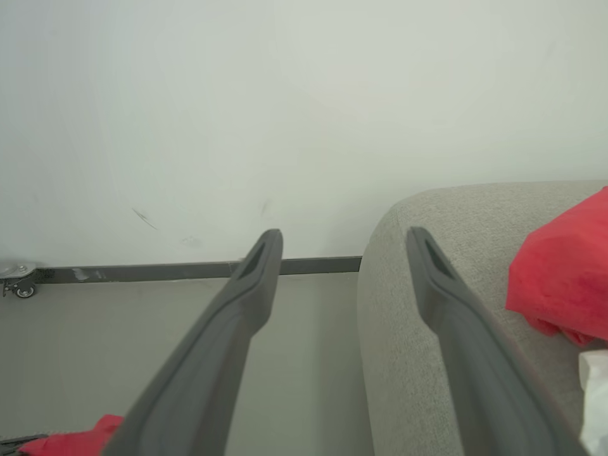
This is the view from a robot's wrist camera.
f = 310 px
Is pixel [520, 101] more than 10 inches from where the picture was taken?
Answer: yes
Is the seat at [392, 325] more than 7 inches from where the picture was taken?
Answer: yes
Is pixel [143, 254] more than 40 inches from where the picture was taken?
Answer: no
